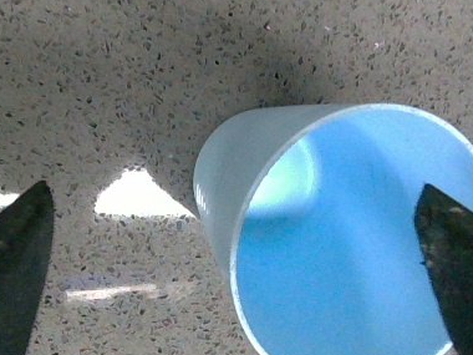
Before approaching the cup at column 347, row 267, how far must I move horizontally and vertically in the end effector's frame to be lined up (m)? right: 0.044 m, down: 0.061 m
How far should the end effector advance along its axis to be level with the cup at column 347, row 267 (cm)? 3.9 cm
